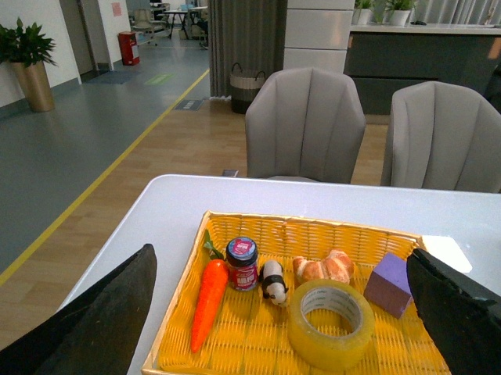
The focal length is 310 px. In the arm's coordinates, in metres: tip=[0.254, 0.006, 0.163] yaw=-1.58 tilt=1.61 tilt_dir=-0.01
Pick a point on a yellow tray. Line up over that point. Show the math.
Yellow tray: at (246, 343)
Going straight down, the gripper lands: below the picture
Error right in the picture ≈ -0.004 m
Error up in the picture ≈ 0.196 m
Picture right, in the arm's axes = (cos(yaw), sin(yaw)) = (cos(-1.58), sin(-1.58)) = (-0.009, -1.000)
Picture up, in the arm's axes = (-sin(yaw), cos(yaw)) = (1.000, -0.009)
Move = error right · picture right + error up · picture up = -0.004 · (-0.009, -1.000) + 0.196 · (1.000, -0.009) = (0.196, 0.002) m
New position = tip + move = (0.254, 0.006) + (0.196, 0.002) = (0.450, 0.008) m
Distance to move = √(0.196² + 0.002²) = 0.196 m
Already lined up (within 0.02 m)? 0.196 ≥ 0.02, so no
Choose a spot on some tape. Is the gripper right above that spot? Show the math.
Tape: at (331, 353)
Going straight down, the gripper lands: below the picture
Error right in the picture ≈ 0.098 m
Error up in the picture ≈ 0.157 m
Picture right, in the arm's axes = (cos(yaw), sin(yaw)) = (cos(-1.58), sin(-1.58)) = (-0.009, -1.000)
Picture up, in the arm's axes = (-sin(yaw), cos(yaw)) = (1.000, -0.009)
Move = error right · picture right + error up · picture up = 0.098 · (-0.009, -1.000) + 0.157 · (1.000, -0.009) = (0.156, -0.099) m
New position = tip + move = (0.254, 0.006) + (0.156, -0.099) = (0.410, -0.093) m
Distance to move = √(0.156² + (-0.099)²) = 0.185 m
Lined up (within 0.02 m)? 0.185 ≥ 0.02, so no
